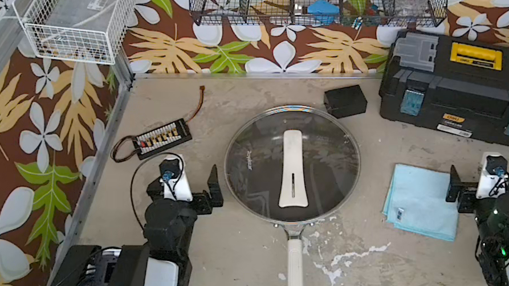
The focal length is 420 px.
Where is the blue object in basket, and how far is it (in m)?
(324, 11), 0.964 m
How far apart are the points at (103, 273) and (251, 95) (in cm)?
73.0
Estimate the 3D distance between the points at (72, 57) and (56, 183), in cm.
29.7
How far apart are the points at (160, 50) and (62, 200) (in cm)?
47.8
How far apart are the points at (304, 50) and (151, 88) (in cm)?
46.6
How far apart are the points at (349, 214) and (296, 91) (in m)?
0.407
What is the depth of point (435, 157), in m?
1.068
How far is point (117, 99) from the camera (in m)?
1.235
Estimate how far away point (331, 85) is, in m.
1.221
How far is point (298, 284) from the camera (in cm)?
75.0
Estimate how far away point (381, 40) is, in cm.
117.3
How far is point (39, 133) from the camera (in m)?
0.865
